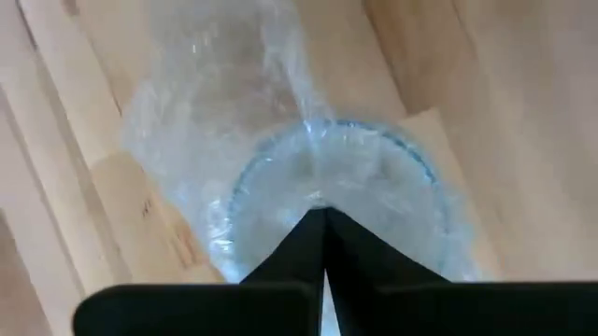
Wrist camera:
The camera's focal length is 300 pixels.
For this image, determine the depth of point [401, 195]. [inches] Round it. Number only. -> 8
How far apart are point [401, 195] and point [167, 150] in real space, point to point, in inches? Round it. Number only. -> 7
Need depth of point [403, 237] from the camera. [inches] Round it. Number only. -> 8
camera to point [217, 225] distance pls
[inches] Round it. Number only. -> 9
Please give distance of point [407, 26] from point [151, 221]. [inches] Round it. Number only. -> 9
